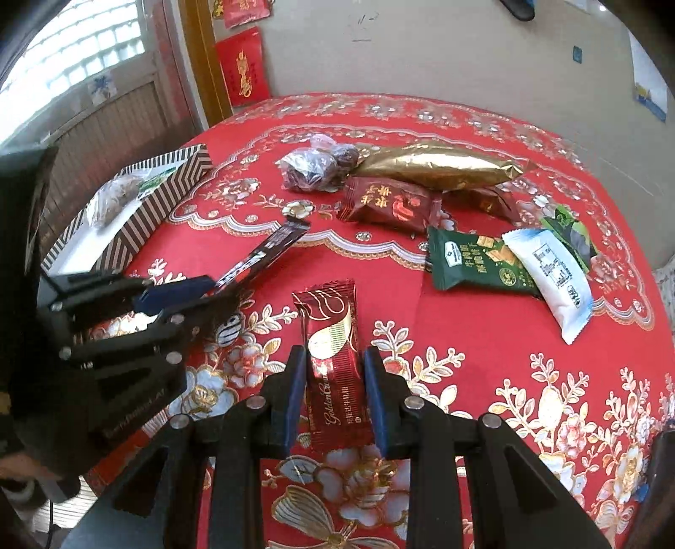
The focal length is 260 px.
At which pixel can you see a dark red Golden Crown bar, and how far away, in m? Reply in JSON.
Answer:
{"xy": [333, 359], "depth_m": 0.114}

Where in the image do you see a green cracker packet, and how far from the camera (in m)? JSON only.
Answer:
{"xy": [476, 266], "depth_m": 0.120}

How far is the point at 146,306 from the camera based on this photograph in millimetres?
121

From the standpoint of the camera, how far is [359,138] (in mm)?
309

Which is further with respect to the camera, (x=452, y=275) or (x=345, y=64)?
(x=345, y=64)

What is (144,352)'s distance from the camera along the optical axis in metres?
0.090

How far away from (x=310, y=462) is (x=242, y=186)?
23.4cm

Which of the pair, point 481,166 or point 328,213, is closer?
point 481,166

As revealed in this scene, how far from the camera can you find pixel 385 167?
16.5 cm

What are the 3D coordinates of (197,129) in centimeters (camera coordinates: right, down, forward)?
(-44.9, -50.9, 65.4)

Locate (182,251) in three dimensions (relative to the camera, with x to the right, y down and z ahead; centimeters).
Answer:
(-12.1, -2.6, 18.1)

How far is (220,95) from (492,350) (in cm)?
91.8

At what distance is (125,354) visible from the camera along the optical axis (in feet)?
0.266

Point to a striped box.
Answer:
(156,207)

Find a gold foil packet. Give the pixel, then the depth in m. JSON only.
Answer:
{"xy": [438, 167], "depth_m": 0.136}

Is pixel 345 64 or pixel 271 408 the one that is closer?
pixel 271 408

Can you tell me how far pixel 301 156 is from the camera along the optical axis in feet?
0.573

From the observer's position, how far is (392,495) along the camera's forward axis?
0.074 m

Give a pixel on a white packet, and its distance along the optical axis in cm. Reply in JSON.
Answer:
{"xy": [549, 270], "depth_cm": 10.2}

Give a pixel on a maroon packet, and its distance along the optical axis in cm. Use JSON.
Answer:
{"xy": [388, 205], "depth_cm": 14.6}

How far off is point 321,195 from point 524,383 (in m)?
0.178

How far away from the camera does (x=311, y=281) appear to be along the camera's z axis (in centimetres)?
14.0

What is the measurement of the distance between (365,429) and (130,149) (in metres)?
0.793
